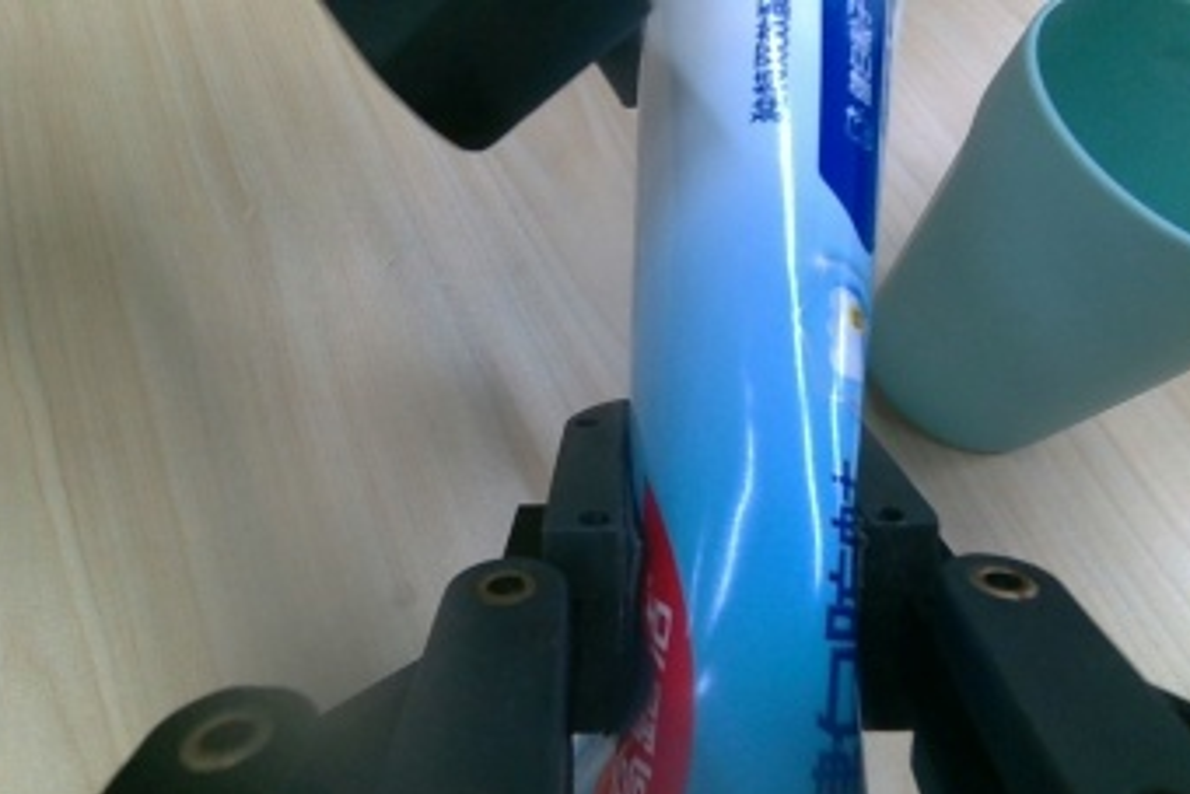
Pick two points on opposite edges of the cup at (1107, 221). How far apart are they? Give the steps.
Physical size ≈ 8.2 cm
Opposite edges: (1015, 48), (1186, 369)
Apparent size = √((1186 − 1015)² + (369 − 48)²) = 364 px
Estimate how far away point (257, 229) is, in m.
0.22
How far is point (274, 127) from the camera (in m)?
0.24
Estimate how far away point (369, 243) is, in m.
0.23
